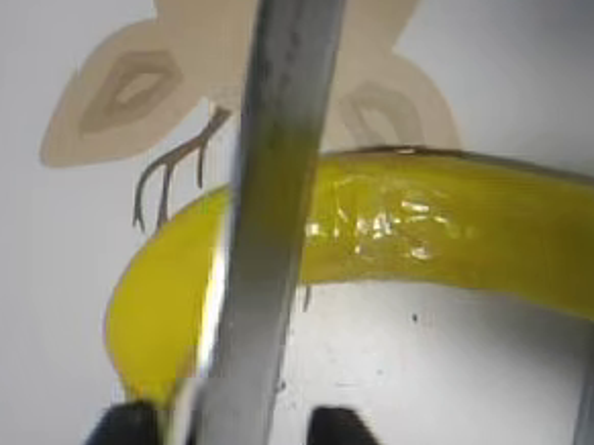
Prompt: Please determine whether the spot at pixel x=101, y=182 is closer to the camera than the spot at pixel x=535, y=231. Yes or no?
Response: No

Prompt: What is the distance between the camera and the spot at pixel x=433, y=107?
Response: Maybe 0.306 m.

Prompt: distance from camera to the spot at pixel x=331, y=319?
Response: It's 0.314 m away.

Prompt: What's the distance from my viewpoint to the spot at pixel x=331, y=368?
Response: Maybe 0.315 m.

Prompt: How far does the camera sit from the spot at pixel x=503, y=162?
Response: 0.302 m from the camera.

